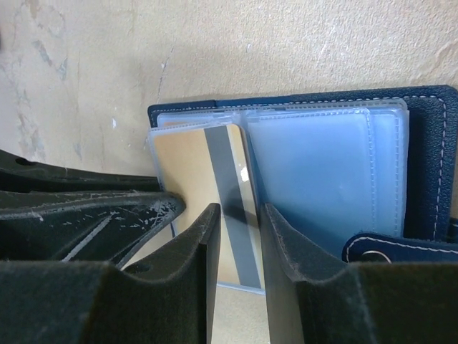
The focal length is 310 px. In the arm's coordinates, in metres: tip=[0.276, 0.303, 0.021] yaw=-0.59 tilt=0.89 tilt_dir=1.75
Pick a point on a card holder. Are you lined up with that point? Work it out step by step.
Card holder: at (441, 239)
Going straight down, the gripper lands at: (240, 208)
Error right in the picture ≈ 0.082 m
Error up in the picture ≈ 0.010 m (as if seen from straight overhead; perspective puts the point's pixel below the landing spot)
Picture right, in the arm's axes = (cos(yaw), sin(yaw)) = (cos(-0.59), sin(-0.59)) = (0.831, -0.556)
Picture up, in the arm's axes = (-sin(yaw), cos(yaw)) = (0.556, 0.831)
Move = error right · picture right + error up · picture up = 0.082 · (0.831, -0.556) + 0.010 · (0.556, 0.831) = (0.074, -0.037) m
Target = tip + move = (0.276, 0.303) + (0.074, -0.037) = (0.350, 0.266) m
Length of the move = √(0.074² + (-0.037)²) = 0.083 m
Lined up (within 0.02 m)? 0.083 ≥ 0.02, so no
